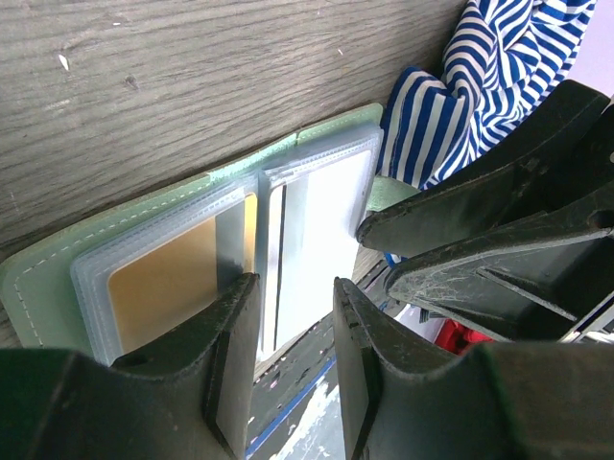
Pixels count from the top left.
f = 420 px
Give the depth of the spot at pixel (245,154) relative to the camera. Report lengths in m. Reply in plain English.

In this image, the depth of the spot at pixel (245,154) is roughly 0.134 metres.

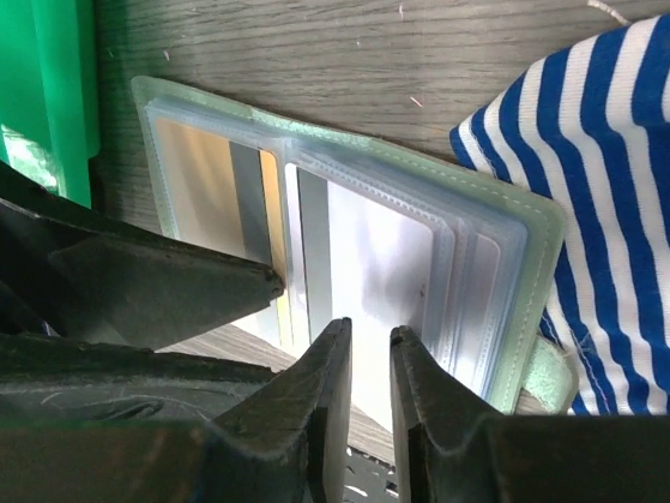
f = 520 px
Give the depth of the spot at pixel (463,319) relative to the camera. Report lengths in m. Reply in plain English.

In this image, the depth of the spot at pixel (463,319) is roughly 0.137 metres.

